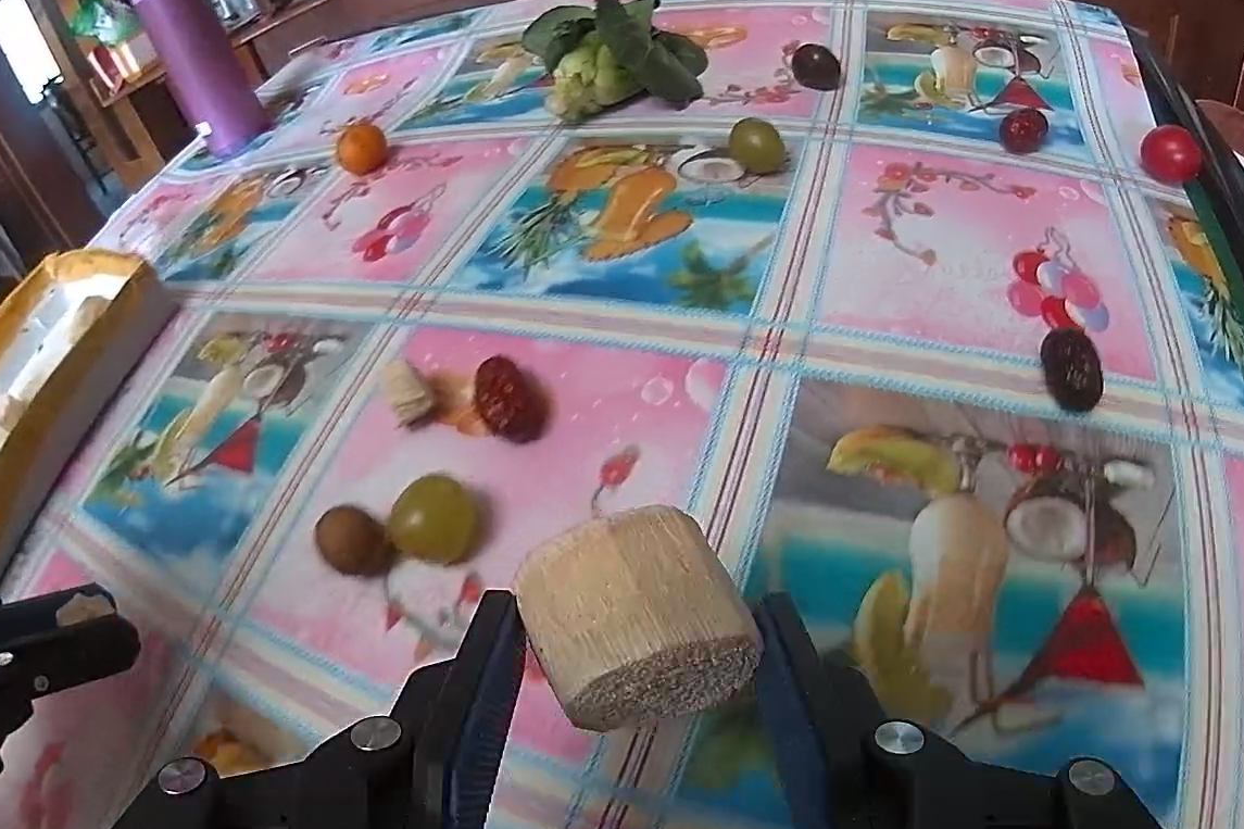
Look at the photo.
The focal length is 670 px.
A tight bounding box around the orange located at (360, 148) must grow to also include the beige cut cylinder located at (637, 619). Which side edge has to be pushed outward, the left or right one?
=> right
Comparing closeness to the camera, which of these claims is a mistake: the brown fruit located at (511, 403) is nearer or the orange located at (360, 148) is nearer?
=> the orange is nearer
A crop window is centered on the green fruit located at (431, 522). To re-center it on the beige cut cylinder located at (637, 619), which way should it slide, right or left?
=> right
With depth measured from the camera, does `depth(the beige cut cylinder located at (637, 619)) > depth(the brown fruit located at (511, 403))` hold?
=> no
